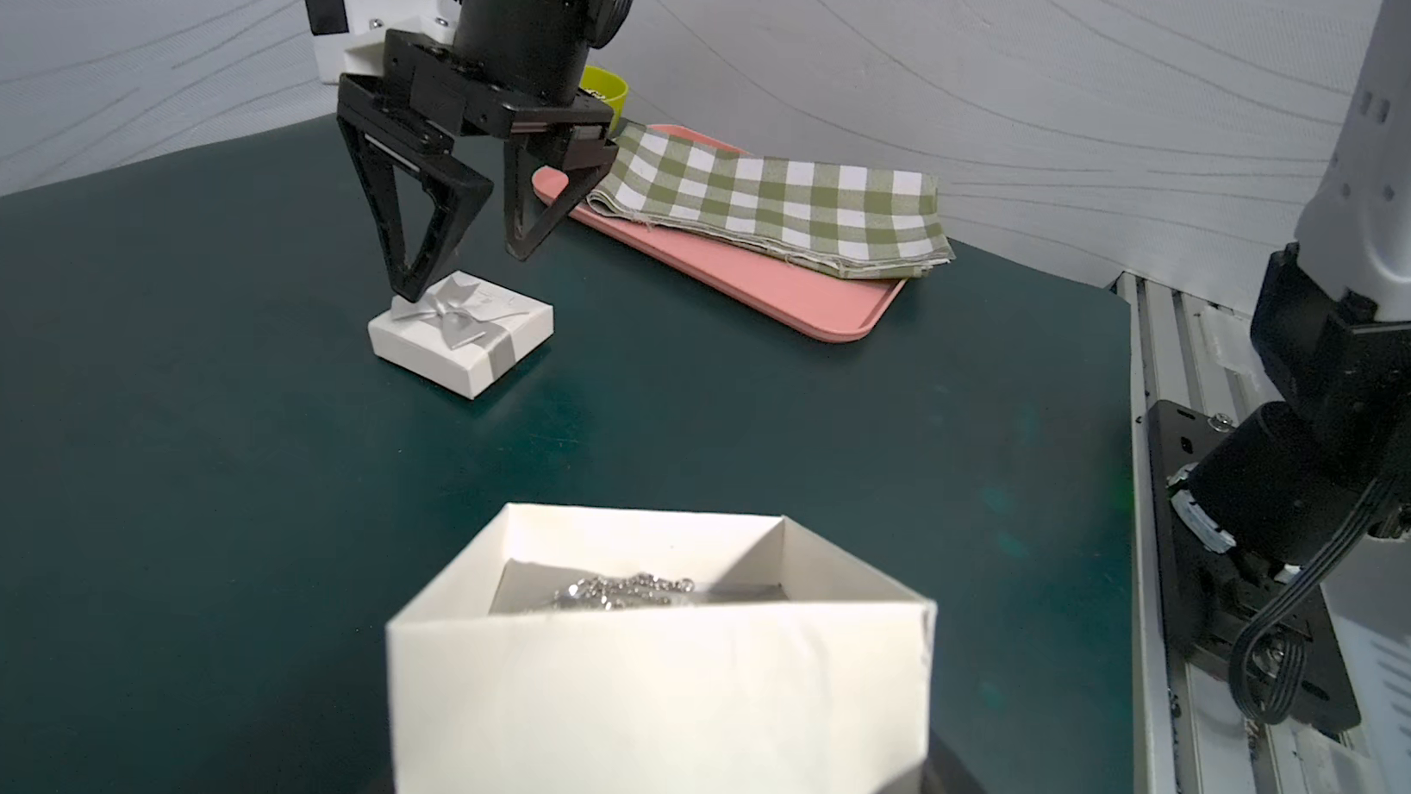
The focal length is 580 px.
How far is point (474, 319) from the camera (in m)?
0.330
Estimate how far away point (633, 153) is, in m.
0.533
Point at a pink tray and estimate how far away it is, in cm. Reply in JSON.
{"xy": [825, 305], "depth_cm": 42.7}
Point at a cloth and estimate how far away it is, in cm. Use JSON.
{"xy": [848, 222], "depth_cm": 50.9}
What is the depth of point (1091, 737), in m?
0.234
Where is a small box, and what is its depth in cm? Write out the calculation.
Position in the image: (664, 733)
Endpoints: (390, 695), (930, 669)
Apparent size = √((930 − 390)² + (695 − 669)²) = 541 px
Real size ≈ 6.4 cm
Depth = focal length × real size / apparent size = 580 × 6.4 / 541 = 6.9 cm
